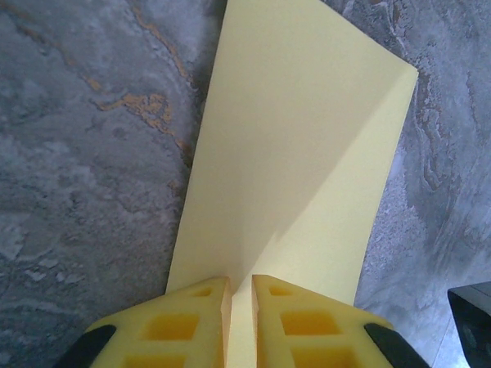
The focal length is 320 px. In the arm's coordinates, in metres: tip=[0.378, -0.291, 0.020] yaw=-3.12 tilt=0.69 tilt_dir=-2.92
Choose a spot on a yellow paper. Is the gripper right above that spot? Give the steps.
Yellow paper: at (308, 98)
Where the gripper would land: (232, 288)
Offset right in the image ≈ 0.026 m
Offset up in the image ≈ 0.053 m
Image right, in the arm's axes = (cos(yaw), sin(yaw)) = (cos(-3.12), sin(-3.12)) = (-1.000, -0.022)
Image up, in the arm's axes = (-sin(yaw), cos(yaw)) = (0.022, -1.000)
Move = offset right × image right + offset up × image up = 0.026 × (-1.000, -0.022) + 0.053 × (0.022, -1.000) = (-0.025, -0.054) m
Goal = tip + move = (0.378, -0.291) + (-0.025, -0.054) = (0.353, -0.345) m
Length of the move = √((-0.025)² + (-0.054)²) = 0.060 m
Lined up (within 0.02 m)? 0.060 ≥ 0.02, so no
